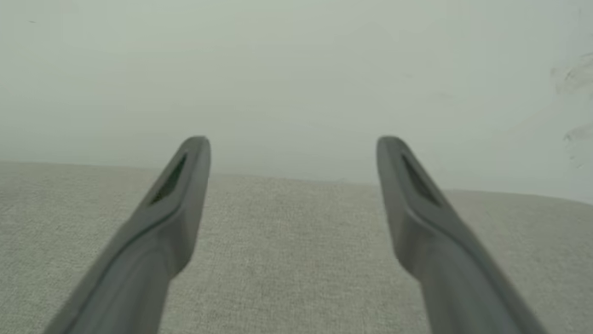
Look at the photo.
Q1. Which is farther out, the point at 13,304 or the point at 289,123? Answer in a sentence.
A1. Seen from the camera, of the point at 13,304 and the point at 289,123 the further one is the point at 289,123.

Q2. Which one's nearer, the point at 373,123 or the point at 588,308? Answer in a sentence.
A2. Of the two, the point at 373,123 and the point at 588,308, the one nearest the camera is the point at 588,308.

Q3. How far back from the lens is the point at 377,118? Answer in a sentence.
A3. From the lens, the point at 377,118 is about 65 centimeters away.

